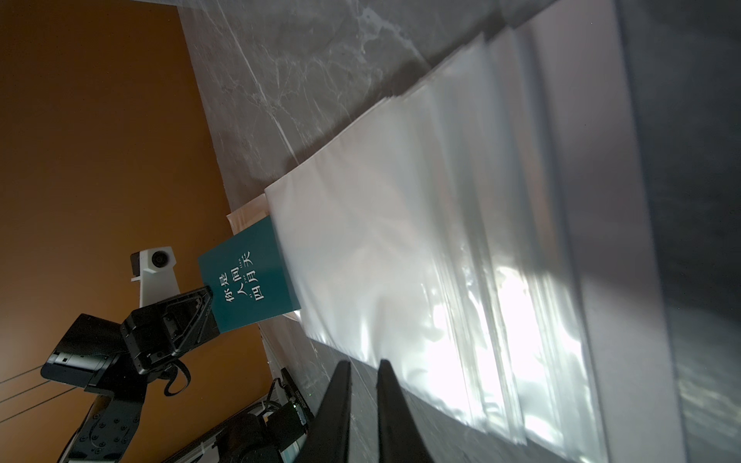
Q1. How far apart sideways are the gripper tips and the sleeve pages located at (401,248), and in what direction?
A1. right by 1.9 cm

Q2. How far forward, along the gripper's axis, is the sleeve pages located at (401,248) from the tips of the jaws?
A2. 5.1 cm

